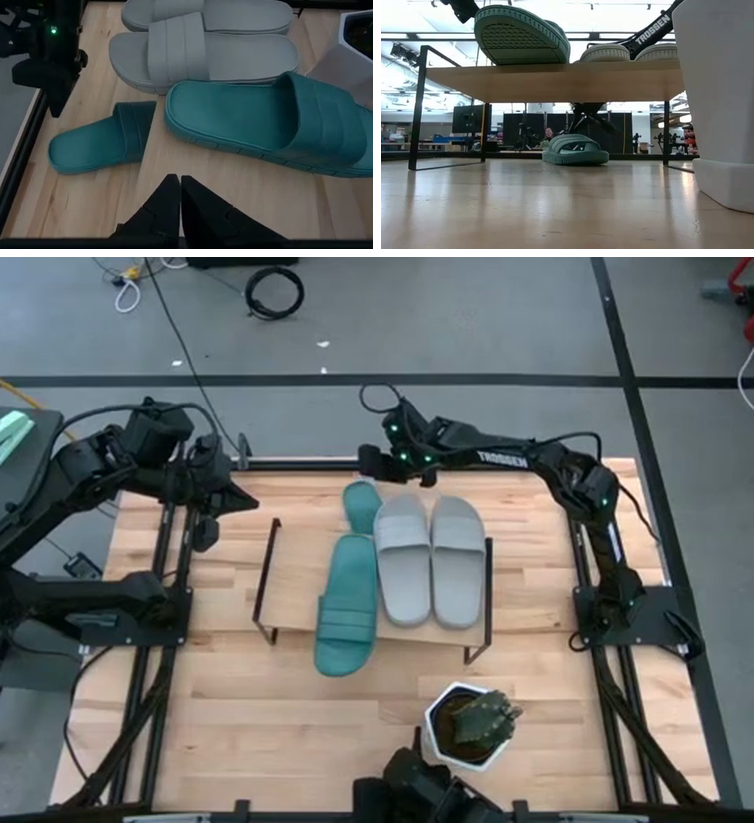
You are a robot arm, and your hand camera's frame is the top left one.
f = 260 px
> Looking at the gripper, is the teal slide located at (64, 150) off to its left or its right?
Left
> How far is the teal slide located at (64, 150) in front of your fingers, counting only the direction they point?
About 322 mm
